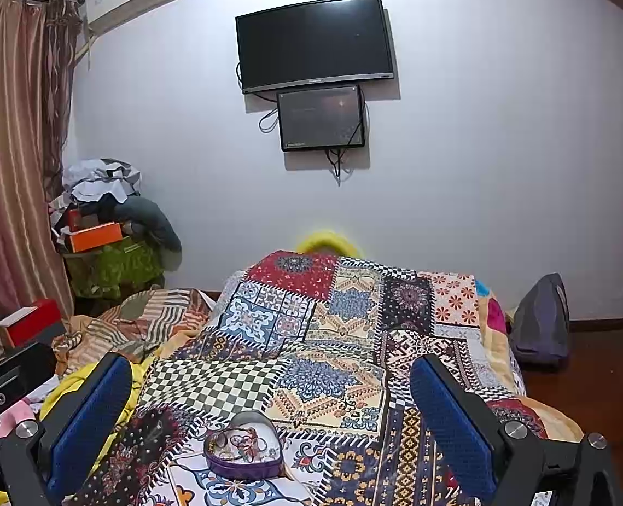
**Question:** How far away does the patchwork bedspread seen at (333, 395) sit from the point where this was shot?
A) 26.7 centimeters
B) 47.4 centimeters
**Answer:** B) 47.4 centimeters

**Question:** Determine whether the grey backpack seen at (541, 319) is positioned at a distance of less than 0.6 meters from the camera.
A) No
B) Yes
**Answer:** A) No

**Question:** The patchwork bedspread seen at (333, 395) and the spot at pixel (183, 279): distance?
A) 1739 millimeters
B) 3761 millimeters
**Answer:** A) 1739 millimeters

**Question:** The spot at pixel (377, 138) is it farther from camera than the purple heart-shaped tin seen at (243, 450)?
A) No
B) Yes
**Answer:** B) Yes

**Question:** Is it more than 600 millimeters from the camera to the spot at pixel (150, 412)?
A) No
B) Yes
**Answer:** A) No

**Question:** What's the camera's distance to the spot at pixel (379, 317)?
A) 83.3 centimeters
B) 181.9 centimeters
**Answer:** A) 83.3 centimeters

